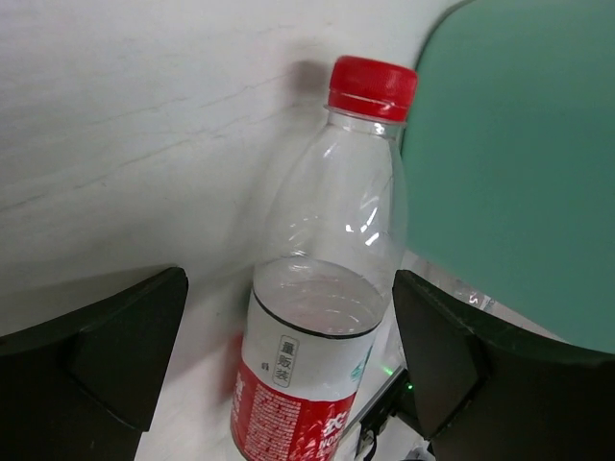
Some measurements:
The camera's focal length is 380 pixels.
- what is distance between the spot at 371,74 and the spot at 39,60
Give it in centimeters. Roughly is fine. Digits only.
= 10
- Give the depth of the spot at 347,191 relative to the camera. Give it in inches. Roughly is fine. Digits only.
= 6
